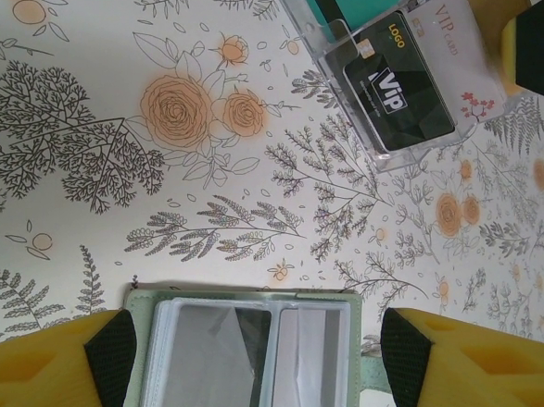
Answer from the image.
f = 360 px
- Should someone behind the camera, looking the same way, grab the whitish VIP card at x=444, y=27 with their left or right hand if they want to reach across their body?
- left
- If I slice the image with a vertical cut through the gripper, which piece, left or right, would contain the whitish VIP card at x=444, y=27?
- right
